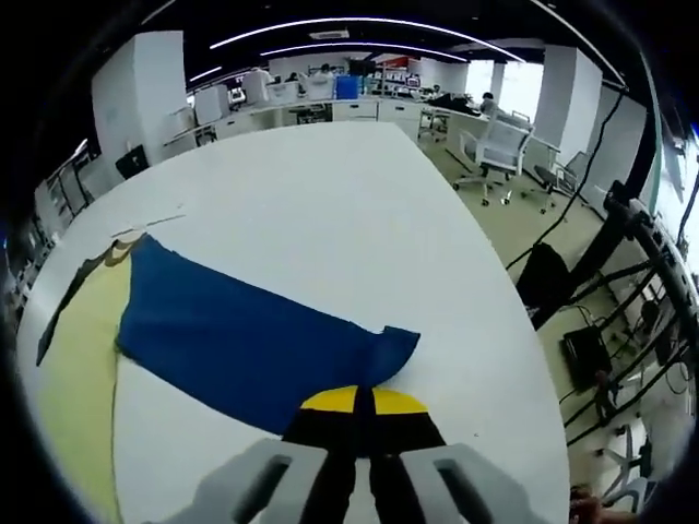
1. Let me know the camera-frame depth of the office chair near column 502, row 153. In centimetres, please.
150.2 centimetres
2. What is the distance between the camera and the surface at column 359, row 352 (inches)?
6.1 inches
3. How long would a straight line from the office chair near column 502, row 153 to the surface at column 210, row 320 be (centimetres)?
223.6 centimetres
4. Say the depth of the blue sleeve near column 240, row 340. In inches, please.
6.2 inches
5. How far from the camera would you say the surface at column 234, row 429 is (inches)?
4.5 inches
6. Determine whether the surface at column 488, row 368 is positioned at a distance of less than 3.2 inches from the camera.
No
